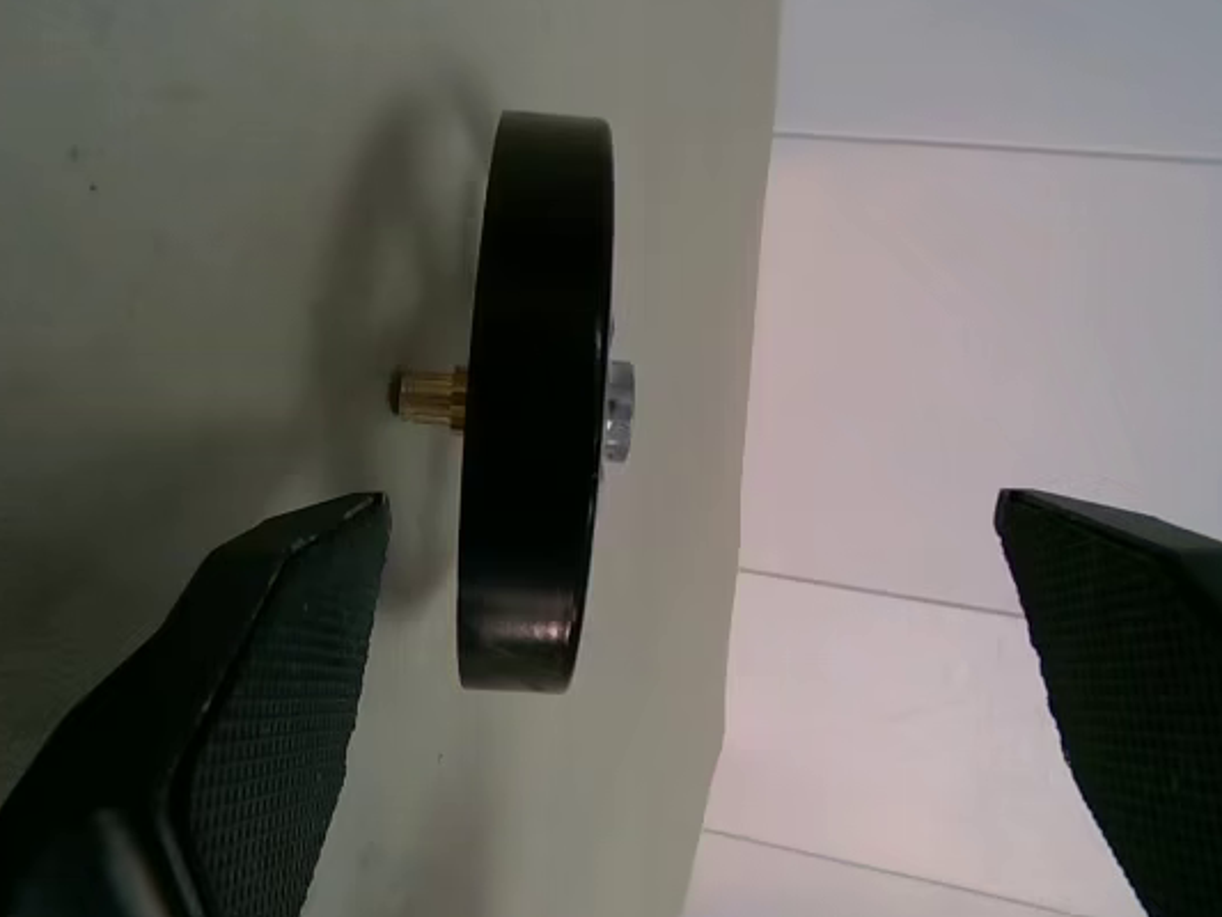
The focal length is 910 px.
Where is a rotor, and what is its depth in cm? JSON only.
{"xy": [537, 402], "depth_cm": 10.8}
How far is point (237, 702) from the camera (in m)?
0.063
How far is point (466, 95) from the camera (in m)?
0.158
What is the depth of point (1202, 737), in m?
0.069
